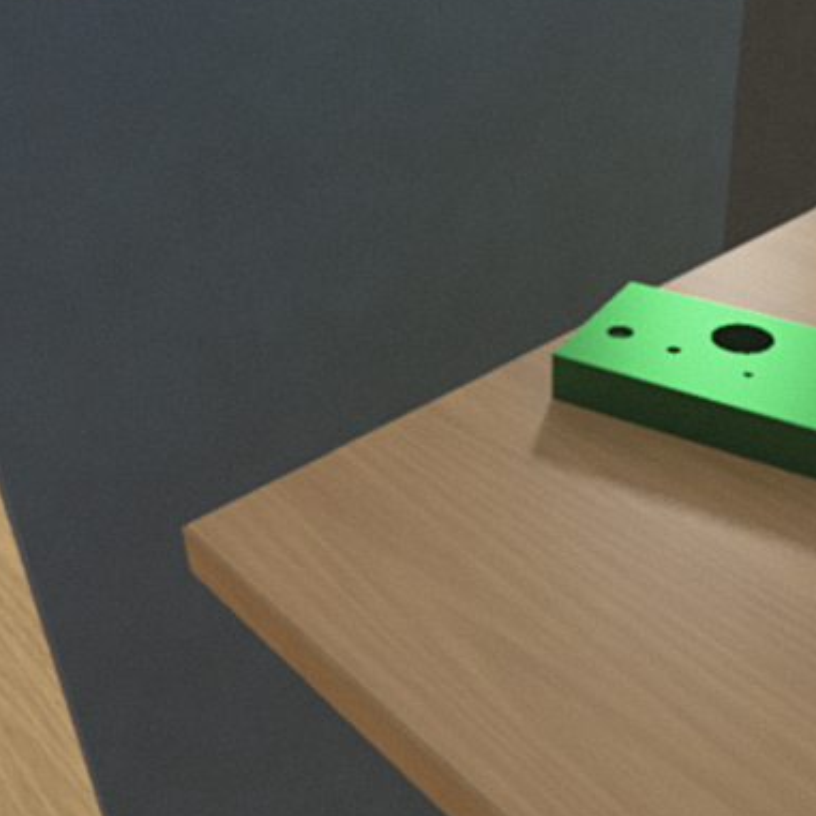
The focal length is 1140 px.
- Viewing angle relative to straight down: 57 deg
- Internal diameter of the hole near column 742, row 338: 3.4 cm
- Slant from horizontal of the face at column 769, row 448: 90 deg
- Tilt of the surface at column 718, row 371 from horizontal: 0 deg
